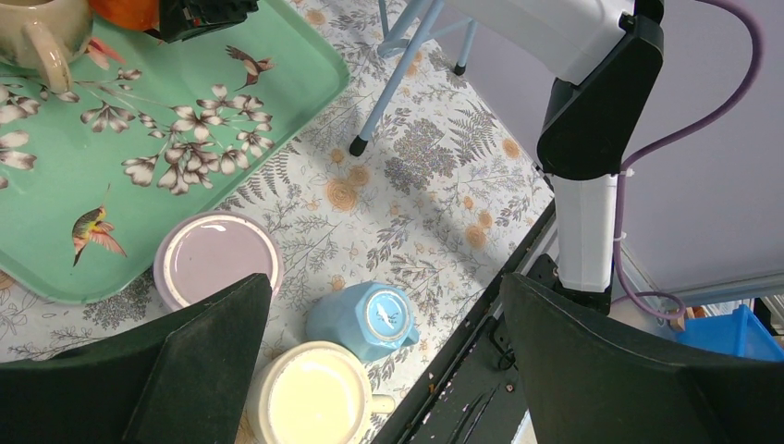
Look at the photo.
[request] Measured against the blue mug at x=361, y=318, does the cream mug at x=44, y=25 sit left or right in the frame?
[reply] Left
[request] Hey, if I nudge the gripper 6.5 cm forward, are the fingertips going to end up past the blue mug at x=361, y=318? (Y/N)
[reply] N
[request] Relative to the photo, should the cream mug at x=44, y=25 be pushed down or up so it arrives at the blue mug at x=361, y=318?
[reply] Down
